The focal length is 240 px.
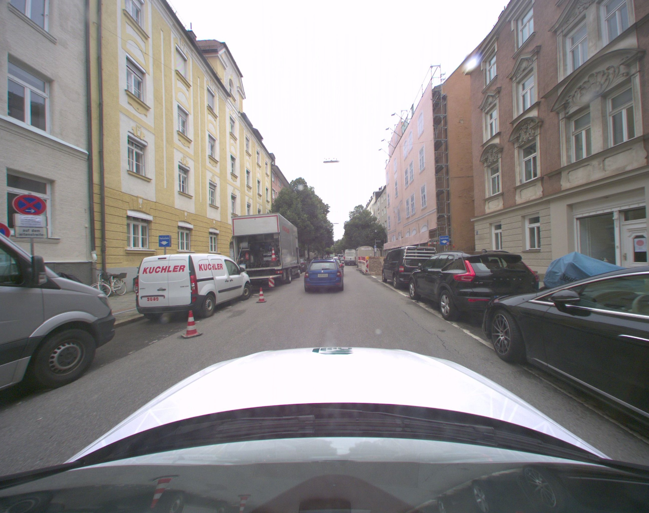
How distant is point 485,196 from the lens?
15.5 meters

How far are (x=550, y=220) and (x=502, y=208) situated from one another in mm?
3262

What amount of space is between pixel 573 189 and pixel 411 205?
56.6ft

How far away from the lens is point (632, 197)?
7.87m

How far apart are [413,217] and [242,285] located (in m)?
21.5

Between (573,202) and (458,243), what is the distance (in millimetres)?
10224

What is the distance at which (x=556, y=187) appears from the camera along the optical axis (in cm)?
1031

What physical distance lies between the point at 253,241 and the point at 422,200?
637 inches

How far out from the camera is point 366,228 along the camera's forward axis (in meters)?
46.1

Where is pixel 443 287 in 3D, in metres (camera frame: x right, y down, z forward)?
(2.89, 0.81, 6.13)

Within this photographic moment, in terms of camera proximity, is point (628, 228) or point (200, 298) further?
point (628, 228)

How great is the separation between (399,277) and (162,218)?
1333 centimetres

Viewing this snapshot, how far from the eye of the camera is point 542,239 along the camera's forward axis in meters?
11.1

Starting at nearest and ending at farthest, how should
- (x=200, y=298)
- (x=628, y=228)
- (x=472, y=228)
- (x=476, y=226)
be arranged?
(x=200, y=298)
(x=628, y=228)
(x=476, y=226)
(x=472, y=228)

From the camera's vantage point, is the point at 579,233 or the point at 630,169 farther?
the point at 579,233

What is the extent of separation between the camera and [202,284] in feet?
21.4

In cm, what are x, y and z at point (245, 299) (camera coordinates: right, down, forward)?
(-322, 169, 931)

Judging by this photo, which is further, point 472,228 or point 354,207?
point 354,207

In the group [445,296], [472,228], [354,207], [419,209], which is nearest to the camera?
[445,296]

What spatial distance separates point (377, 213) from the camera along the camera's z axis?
57951 mm

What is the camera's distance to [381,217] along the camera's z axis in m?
51.8

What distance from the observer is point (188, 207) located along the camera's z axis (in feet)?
53.2

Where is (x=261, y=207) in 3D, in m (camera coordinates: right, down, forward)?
(-8.81, -6.10, 31.58)
